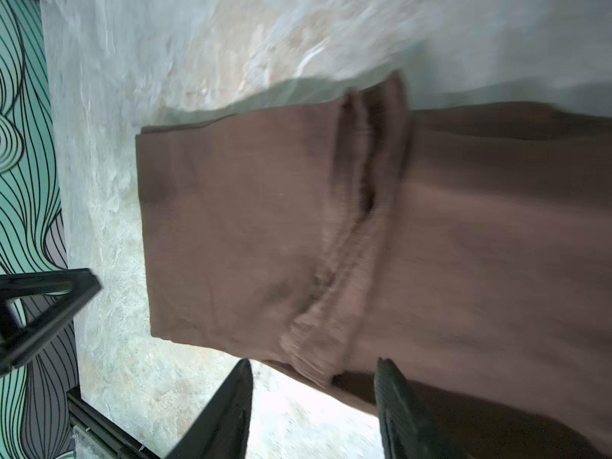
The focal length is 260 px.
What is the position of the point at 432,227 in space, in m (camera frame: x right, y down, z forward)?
(0.085, -0.002, 0.172)

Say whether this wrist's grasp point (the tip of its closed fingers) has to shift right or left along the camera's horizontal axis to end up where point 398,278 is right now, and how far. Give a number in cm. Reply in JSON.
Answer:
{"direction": "right", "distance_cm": 6.6}

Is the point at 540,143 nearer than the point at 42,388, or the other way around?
the point at 540,143

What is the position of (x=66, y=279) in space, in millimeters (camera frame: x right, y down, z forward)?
(-190, 37, 210)

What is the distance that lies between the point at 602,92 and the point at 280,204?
212 mm

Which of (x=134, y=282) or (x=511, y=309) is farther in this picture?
(x=134, y=282)

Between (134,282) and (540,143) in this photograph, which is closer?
(540,143)

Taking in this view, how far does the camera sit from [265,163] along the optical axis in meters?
0.225

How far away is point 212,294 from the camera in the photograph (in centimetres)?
29.0

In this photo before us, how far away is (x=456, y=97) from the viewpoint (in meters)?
0.172

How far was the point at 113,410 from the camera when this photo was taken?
0.477 m

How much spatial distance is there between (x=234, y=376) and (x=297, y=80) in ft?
0.728

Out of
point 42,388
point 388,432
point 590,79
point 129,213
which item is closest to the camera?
point 388,432

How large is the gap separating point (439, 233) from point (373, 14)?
0.530ft

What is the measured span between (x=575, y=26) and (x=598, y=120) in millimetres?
52

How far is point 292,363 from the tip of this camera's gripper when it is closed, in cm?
15.4

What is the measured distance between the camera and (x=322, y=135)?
0.191m

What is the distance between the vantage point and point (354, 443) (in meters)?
0.242

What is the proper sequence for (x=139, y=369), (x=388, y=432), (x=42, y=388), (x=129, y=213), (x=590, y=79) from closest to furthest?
(x=388, y=432)
(x=590, y=79)
(x=129, y=213)
(x=139, y=369)
(x=42, y=388)

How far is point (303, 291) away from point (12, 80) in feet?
2.131

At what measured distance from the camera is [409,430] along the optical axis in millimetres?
64

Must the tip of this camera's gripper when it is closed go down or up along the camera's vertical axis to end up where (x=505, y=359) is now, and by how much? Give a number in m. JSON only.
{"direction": "down", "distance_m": 0.032}

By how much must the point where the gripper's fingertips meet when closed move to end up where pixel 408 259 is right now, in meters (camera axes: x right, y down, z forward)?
(0.072, -0.030, 0.086)

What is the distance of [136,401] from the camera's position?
43.3 centimetres

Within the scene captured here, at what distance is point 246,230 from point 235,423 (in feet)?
0.617

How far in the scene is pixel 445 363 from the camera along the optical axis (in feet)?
0.610

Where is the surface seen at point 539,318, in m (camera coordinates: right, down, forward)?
(0.147, 0.052, 0.159)
